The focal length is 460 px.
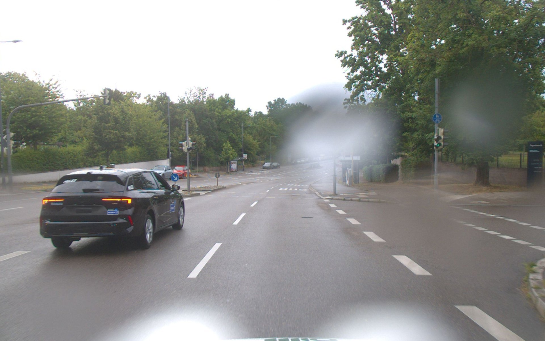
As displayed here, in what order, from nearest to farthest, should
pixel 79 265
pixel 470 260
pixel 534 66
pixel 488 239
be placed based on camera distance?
pixel 79 265 < pixel 470 260 < pixel 488 239 < pixel 534 66

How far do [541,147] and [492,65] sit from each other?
16.9 ft

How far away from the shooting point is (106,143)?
136ft

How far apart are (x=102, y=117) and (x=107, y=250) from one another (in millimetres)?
37174

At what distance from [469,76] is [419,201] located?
268 inches

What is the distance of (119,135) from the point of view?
41.2 meters

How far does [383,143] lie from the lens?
142ft

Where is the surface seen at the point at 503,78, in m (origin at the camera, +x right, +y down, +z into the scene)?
(10.15, -3.82, 20.51)

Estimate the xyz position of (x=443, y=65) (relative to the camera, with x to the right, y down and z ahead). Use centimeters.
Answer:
(798, -465, 2192)

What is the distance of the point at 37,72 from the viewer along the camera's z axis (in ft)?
142

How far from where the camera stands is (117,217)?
695 centimetres

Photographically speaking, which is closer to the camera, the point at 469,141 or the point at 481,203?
the point at 481,203

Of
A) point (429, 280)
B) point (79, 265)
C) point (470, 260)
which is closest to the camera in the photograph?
point (429, 280)

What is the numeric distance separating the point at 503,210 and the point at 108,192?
1445cm

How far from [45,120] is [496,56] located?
36.5 metres

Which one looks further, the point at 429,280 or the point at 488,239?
the point at 488,239

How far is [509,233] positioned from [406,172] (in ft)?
80.7

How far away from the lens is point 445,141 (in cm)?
2323

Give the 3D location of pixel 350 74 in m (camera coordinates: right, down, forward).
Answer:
(6.20, -7.53, 38.65)

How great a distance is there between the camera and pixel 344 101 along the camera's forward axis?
3898 centimetres

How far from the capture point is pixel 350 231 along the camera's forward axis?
11406 millimetres

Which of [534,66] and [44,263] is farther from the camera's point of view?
[534,66]

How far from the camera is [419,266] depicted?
7384mm
